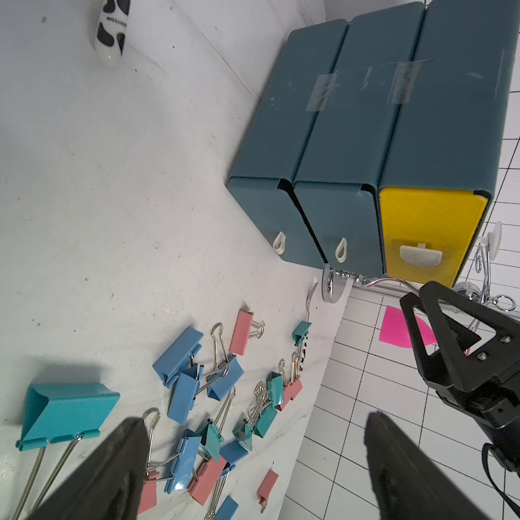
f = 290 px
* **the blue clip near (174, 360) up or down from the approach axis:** down
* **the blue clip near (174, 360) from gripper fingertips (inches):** 7.7
